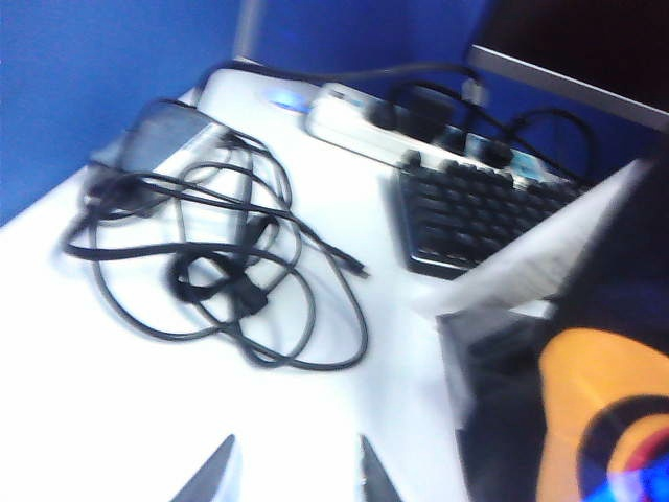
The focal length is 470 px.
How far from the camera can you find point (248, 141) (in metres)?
0.436

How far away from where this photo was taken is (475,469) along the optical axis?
218 mm

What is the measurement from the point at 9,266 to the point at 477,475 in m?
0.260

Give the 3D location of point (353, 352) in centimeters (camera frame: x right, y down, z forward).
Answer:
(0.6, 6.0, 28.1)

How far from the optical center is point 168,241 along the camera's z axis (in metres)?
0.306

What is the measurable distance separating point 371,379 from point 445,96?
0.315 meters

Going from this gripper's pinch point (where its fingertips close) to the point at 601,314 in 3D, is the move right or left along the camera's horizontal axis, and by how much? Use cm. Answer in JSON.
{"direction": "right", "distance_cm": 9.0}

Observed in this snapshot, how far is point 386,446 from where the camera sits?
24.0cm

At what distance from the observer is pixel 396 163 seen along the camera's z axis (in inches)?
18.95

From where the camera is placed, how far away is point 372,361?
0.280 metres

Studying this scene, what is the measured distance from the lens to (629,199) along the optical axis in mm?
144

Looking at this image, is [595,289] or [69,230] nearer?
[595,289]

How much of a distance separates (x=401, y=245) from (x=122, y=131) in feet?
0.780

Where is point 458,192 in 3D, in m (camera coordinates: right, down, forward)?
(0.101, -0.052, 0.415)

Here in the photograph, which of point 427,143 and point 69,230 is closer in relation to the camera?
point 69,230

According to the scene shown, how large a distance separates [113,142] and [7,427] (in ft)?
0.753

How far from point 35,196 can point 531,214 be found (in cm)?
38.1

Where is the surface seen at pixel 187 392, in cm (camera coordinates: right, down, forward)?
(-7.5, 6.8, 23.0)

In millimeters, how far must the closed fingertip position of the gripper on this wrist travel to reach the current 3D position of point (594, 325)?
106

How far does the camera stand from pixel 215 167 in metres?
0.376

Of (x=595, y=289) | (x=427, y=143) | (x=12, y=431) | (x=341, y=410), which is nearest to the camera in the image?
(x=595, y=289)

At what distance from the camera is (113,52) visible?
334mm

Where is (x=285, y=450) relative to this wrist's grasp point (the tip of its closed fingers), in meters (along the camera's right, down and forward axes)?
(-0.018, 0.055, 0.128)

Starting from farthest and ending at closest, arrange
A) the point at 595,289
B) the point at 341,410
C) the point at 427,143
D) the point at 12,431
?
the point at 427,143
the point at 341,410
the point at 12,431
the point at 595,289

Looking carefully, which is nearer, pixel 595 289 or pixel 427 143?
pixel 595 289

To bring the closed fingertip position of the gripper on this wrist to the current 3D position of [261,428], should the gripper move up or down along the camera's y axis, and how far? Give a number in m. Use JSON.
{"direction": "down", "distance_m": 0.046}

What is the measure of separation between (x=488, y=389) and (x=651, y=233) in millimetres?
100
